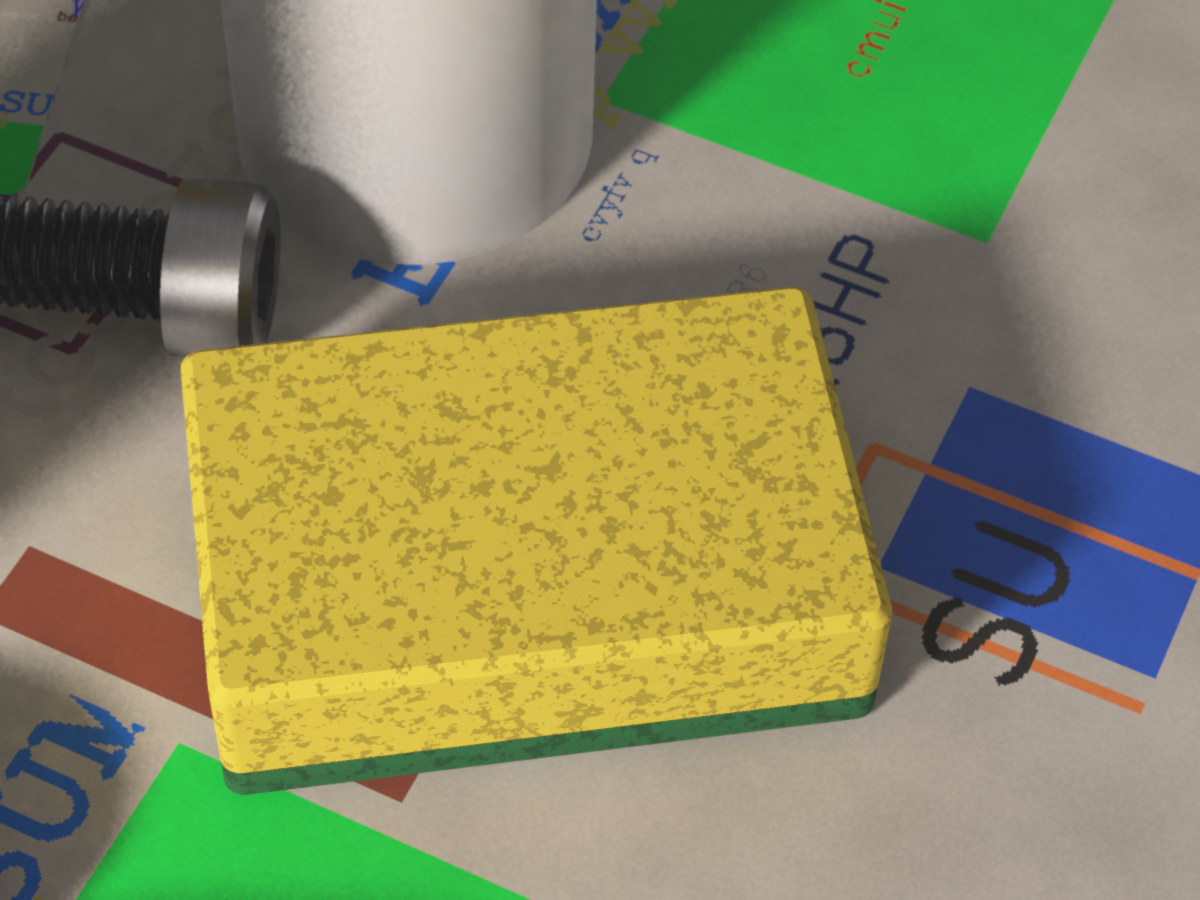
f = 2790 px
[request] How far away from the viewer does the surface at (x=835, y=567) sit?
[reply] 0.431 m
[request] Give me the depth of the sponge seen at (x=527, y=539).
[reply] 0.433 m
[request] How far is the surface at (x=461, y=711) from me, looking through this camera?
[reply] 0.428 m
